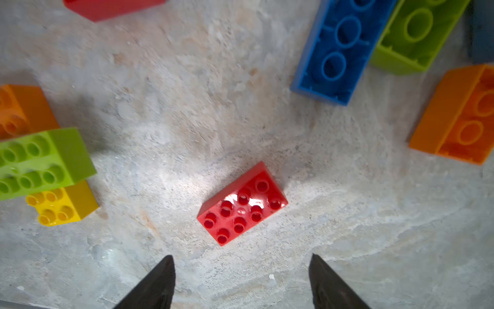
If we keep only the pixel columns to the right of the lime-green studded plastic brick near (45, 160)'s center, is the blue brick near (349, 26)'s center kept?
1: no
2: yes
2
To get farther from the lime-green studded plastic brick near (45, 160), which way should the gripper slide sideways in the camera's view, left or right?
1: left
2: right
2
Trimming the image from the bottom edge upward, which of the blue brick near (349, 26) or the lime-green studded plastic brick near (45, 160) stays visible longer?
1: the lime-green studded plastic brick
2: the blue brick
2
